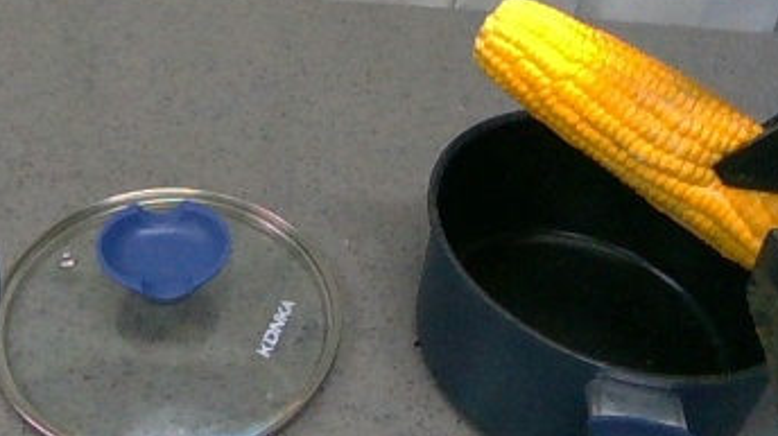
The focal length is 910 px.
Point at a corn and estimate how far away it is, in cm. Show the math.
Position in the image: (638, 116)
Edges: (627, 184), (696, 84)
Apparent size = sqrt((696 - 627)^2 + (184 - 84)^2) = 121 px
Real size: about 4.8 cm
Depth = focal length * real size / apparent size = 910 * 4.8 / 121 = 36.1 cm
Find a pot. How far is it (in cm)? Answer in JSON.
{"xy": [584, 326], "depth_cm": 44.9}
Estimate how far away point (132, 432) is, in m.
0.387
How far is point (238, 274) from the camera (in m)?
0.470
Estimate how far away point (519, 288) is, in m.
0.467
